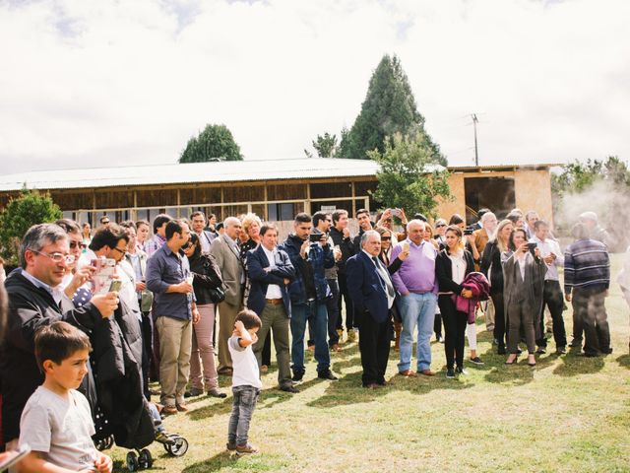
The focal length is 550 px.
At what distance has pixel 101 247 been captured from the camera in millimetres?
4488

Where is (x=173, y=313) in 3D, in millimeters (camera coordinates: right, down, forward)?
(-1559, 853, 6051)

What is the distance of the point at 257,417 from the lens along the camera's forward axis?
5.99 meters

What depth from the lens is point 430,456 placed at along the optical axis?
477 centimetres

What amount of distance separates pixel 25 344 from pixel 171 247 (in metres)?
3.22

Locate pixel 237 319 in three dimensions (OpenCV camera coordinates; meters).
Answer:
(-0.75, 0.81, 5.32)

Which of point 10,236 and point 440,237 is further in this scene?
point 10,236

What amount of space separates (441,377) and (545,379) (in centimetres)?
134

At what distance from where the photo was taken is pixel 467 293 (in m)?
7.51

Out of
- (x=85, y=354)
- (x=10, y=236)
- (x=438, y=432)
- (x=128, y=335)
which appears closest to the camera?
(x=85, y=354)

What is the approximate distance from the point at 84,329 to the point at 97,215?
24.6 m

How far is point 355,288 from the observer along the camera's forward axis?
720cm

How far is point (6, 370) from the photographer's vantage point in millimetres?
2945

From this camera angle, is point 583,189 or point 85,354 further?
point 583,189

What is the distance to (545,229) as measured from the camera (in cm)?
925

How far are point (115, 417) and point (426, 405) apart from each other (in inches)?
144

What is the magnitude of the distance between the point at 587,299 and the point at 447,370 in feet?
8.72

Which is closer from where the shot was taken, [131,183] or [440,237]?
[440,237]

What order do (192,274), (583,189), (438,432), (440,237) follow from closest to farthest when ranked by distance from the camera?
(438,432), (192,274), (440,237), (583,189)

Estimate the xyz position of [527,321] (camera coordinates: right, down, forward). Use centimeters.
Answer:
(312, 125, 805)

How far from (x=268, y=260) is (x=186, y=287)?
1384mm

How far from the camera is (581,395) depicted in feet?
21.1

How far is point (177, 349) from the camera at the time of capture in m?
6.04
